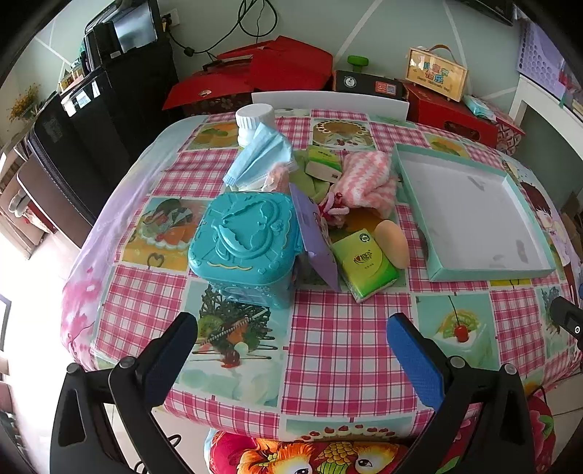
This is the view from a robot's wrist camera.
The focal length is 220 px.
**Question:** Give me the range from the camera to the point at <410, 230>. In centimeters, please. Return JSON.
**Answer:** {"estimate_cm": 24.9}

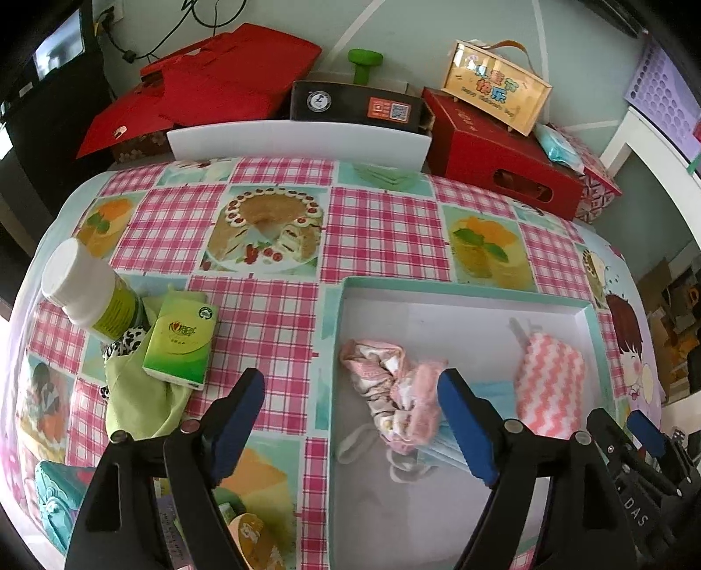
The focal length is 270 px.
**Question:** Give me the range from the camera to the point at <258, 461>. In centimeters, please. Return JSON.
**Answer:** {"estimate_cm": 15.8}

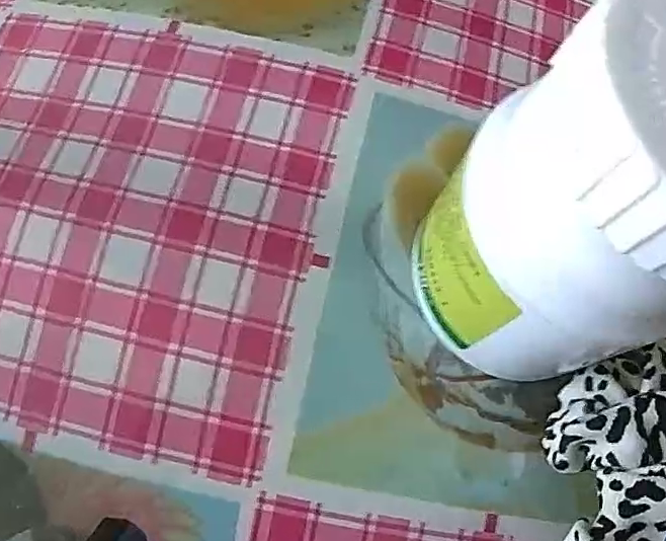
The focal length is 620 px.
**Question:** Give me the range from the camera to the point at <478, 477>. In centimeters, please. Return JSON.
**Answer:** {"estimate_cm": 15.4}

